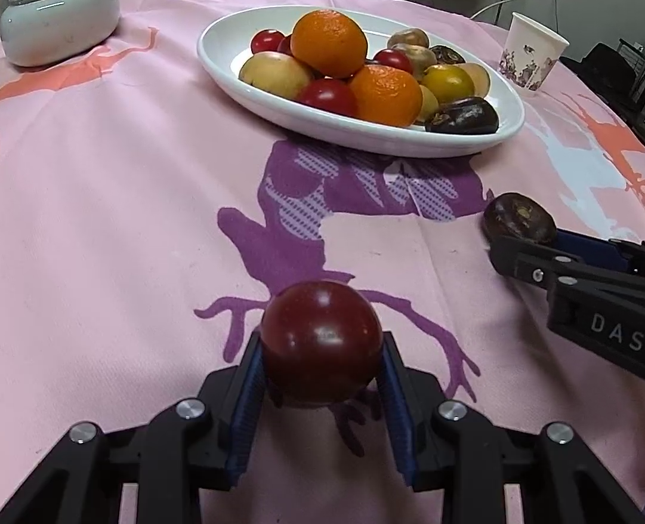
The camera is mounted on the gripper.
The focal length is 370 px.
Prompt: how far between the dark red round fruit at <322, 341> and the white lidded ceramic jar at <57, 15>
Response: Approx. 0.356 m.

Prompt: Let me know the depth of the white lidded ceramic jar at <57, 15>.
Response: Approx. 0.208 m.

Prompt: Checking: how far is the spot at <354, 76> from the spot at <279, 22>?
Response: Approx. 0.166 m.

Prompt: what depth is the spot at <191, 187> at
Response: Approx. 0.167 m.

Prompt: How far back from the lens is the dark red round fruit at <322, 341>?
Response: Approx. 0.099 m.

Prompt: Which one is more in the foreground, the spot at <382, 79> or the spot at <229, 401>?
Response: The spot at <229, 401>.

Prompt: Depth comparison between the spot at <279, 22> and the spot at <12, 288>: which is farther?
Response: The spot at <279, 22>.

